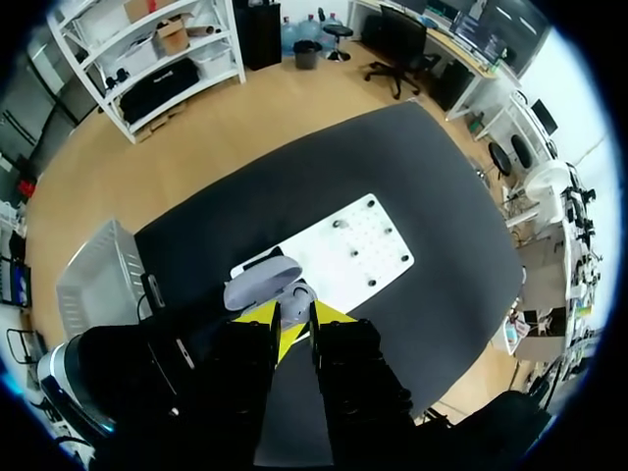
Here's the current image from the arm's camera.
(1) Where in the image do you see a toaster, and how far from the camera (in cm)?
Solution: Not in this picture
(2) The point at (236, 215) — depth, in cm?
Solution: 36.9 centimetres
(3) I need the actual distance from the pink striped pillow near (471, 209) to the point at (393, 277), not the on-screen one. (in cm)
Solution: Not in view
(4) Point to any case, then give the depth in cm.
Solution: (268, 285), 10.8 centimetres
